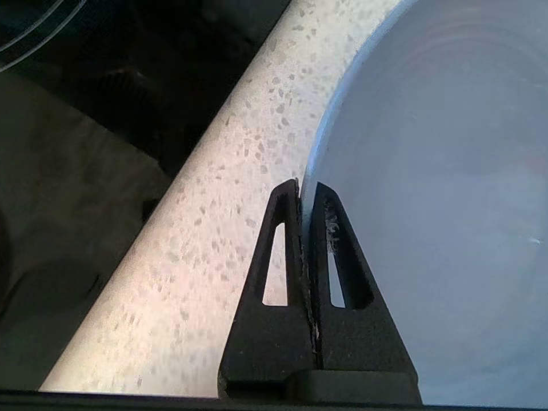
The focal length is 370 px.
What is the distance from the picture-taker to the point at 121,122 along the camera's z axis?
0.503ft

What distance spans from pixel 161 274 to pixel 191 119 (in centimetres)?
6.9

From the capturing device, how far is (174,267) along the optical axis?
0.16 meters

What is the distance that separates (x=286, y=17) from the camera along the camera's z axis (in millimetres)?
166

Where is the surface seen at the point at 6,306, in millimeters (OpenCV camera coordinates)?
(-113, 43, 151)

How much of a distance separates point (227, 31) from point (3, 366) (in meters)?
0.17

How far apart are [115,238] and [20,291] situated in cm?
4.5

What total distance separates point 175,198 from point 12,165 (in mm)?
66

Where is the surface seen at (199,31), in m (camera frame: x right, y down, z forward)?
(-0.032, -0.075, 0.159)

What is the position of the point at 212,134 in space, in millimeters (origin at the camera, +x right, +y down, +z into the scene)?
(-27, -31, 161)

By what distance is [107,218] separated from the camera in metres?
0.15

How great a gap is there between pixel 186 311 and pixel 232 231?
1.65 inches

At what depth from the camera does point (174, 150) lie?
0.16 m

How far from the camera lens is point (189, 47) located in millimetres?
158

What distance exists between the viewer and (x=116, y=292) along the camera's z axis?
0.16m

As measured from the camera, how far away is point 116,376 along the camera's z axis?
0.16 metres

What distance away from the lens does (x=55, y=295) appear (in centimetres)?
15.4

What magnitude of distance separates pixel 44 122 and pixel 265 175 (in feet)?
0.31
